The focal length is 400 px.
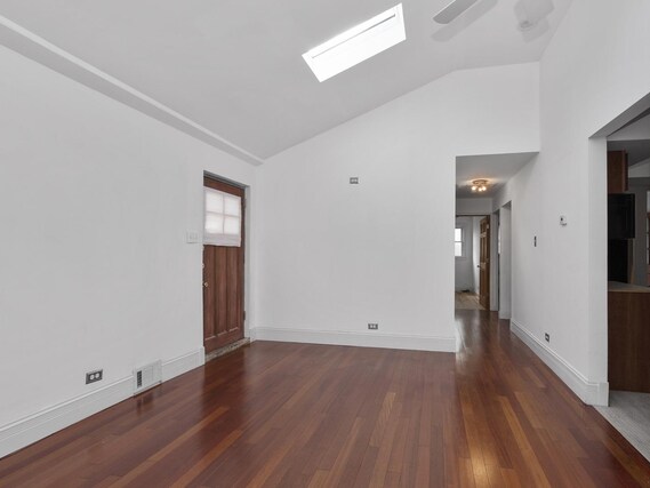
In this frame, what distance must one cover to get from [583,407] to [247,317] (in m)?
3.91

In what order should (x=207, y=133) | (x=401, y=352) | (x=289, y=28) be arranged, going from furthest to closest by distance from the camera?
(x=401, y=352) → (x=207, y=133) → (x=289, y=28)

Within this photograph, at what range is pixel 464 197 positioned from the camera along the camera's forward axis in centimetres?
844

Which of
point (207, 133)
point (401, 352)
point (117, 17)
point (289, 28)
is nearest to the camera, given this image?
point (117, 17)

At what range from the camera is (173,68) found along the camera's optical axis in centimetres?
314

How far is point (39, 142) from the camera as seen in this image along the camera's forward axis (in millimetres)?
2622

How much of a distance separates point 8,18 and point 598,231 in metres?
4.35

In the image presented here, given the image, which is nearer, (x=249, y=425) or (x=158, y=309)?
(x=249, y=425)

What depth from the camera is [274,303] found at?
5.61m

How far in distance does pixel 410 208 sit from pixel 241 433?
3.43 metres

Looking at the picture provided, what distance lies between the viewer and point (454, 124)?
503cm

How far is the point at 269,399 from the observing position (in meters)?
3.36

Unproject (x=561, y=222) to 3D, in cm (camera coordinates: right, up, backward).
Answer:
(234, 21, -398)

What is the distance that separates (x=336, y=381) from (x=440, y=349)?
5.72 feet

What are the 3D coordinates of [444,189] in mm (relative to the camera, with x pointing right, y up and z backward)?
(1509, 690, -5044)

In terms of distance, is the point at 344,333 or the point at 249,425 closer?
the point at 249,425

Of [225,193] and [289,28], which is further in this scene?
[225,193]

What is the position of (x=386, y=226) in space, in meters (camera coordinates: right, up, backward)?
(0.81, 0.22, -5.24)

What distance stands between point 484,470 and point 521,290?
403 centimetres

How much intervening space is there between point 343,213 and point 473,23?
2.58 m

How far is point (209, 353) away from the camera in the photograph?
4619 mm

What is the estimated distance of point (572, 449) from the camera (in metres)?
2.54

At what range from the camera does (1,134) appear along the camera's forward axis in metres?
2.39
